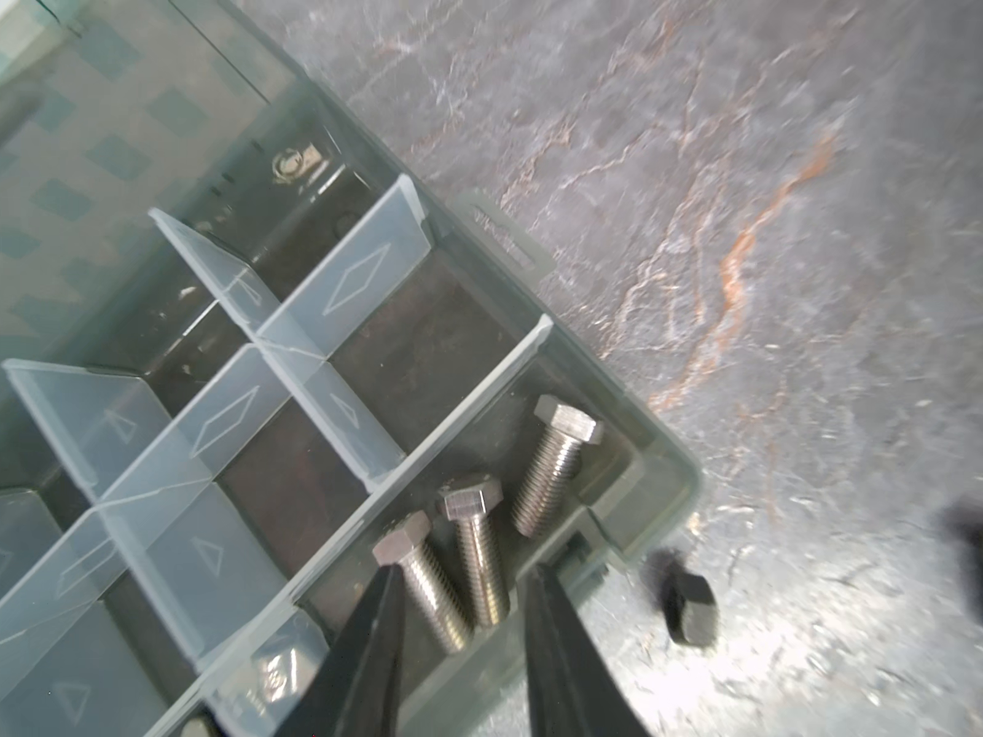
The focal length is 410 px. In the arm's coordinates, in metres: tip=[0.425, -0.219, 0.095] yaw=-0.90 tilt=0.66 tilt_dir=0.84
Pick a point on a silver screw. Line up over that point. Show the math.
Silver screw: pixel (471, 495)
Spot straight below the gripper: (478, 533)
Error right in the image ≈ -0.002 m
Error up in the image ≈ 0.014 m
Image right, in the arm's axes = (cos(yaw), sin(yaw)) = (cos(-0.90), sin(-0.90)) = (0.622, -0.783)
Image up, in the arm's axes = (-sin(yaw), cos(yaw)) = (0.783, 0.622)
Move = error right × image right + error up × image up = -0.002 × (0.622, -0.783) + 0.014 × (0.783, 0.622) = (0.010, 0.010) m
Target = tip + move = (0.425, -0.219) + (0.010, 0.010) = (0.435, -0.209) m
Length of the move = √(0.010² + 0.010²) = 0.014 m
Lined up already (within 0.02 m)? 0.014 < 0.02, so yes
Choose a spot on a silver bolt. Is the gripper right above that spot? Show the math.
Silver bolt: pixel (573, 428)
Spot straight below the gripper: (478, 533)
Error right in the image ≈ 0.036 m
Error up in the image ≈ 0.035 m
Image right, in the arm's axes = (cos(yaw), sin(yaw)) = (cos(-0.90), sin(-0.90)) = (0.622, -0.783)
Image up, in the arm's axes = (-sin(yaw), cos(yaw)) = (0.783, 0.622)
Move = error right × image right + error up × image up = 0.036 × (0.622, -0.783) + 0.035 × (0.783, 0.622) = (0.050, -0.006) m
Target = tip + move = (0.425, -0.219) + (0.050, -0.006) = (0.475, -0.225) m
Length of the move = √(0.050² + (-0.006)²) = 0.050 m
Lined up (within 0.02 m)? 0.050 ≥ 0.02, so no
